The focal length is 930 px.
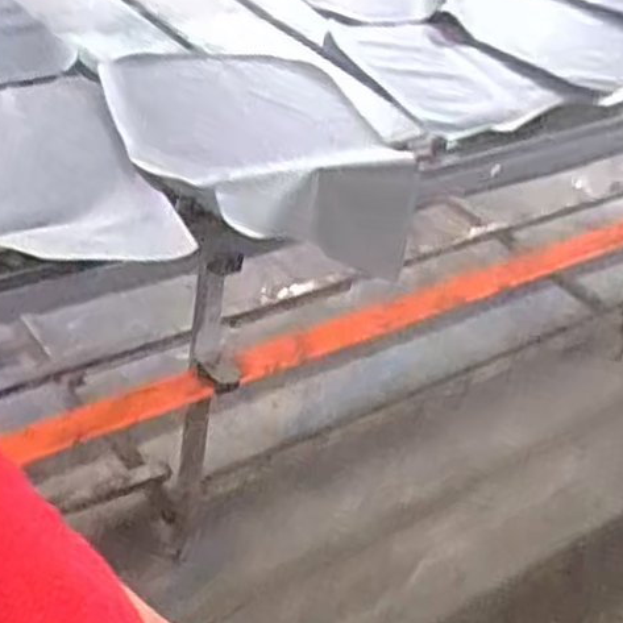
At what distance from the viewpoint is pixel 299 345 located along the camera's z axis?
4.793ft

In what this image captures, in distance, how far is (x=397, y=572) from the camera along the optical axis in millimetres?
1873

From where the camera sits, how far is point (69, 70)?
1.445 meters

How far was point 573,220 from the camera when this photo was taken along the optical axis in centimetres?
261.7

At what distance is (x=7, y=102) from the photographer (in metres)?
1.388

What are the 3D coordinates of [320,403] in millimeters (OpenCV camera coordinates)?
(20, 204, 2037)

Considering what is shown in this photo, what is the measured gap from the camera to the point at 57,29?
1.517m

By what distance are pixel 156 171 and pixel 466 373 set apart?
108.9 centimetres

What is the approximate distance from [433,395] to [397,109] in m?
0.739

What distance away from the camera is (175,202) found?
1.200 metres

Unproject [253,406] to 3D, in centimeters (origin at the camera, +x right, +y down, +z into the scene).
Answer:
(-12.4, 20.3, 196.6)

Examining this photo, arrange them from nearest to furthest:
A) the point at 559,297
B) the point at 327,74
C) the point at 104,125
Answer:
the point at 104,125 → the point at 327,74 → the point at 559,297

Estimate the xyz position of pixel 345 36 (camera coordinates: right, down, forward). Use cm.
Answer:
(6.2, -50.6, 176.5)

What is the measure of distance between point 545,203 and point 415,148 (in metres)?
1.301

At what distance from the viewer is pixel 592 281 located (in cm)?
259.4

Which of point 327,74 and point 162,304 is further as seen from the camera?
point 162,304

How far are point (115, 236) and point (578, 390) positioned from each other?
1.368 metres

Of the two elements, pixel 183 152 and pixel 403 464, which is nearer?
pixel 183 152

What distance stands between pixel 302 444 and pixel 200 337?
785 millimetres

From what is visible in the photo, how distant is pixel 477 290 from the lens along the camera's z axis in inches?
63.83

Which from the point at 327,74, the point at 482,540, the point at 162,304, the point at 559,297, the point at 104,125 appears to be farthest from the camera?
the point at 559,297

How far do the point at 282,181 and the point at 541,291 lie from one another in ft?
4.473

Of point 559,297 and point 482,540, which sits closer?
point 482,540
